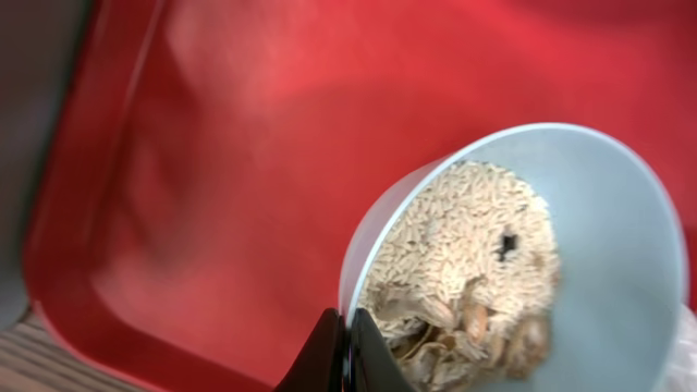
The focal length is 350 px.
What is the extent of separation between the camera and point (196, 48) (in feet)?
0.490

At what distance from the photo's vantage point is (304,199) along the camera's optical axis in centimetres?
15.6

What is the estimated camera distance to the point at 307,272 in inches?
6.31

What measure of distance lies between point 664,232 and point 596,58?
80 millimetres

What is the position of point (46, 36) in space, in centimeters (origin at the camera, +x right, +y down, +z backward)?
(-10.8, -5.7, -12.6)

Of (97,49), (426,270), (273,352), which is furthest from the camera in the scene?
(273,352)

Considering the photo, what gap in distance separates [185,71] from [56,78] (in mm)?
47

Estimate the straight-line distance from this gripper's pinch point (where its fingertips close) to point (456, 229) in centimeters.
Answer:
5.2

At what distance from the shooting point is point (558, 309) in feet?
0.422

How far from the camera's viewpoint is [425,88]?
0.150m

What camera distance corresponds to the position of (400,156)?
0.153 m

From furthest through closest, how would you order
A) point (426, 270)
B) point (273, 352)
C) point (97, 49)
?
point (273, 352) → point (97, 49) → point (426, 270)

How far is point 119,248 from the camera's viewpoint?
160 mm

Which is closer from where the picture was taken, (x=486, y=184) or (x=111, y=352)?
(x=486, y=184)

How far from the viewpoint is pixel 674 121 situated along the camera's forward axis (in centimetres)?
14.9

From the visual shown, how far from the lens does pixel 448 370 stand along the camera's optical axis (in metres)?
0.120

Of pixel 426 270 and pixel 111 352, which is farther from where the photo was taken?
pixel 111 352

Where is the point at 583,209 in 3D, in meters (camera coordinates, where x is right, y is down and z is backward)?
(0.081, 0.005, -0.119)

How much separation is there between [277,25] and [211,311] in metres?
0.131

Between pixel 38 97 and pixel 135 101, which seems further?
pixel 135 101

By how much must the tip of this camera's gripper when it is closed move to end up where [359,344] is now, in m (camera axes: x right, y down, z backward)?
(0.003, -0.004, 0.023)

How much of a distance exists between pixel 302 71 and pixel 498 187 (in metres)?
0.091

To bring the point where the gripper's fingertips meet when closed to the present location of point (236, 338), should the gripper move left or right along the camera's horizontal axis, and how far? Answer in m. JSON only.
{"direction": "left", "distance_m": 0.050}

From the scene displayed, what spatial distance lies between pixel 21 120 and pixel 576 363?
21.8 cm

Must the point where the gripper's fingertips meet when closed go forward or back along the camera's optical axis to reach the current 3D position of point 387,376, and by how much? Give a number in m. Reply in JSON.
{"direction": "back", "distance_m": 0.035}

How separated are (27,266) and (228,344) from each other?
3.54 inches

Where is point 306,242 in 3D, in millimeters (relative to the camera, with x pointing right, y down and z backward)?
(-17, 21, -159)
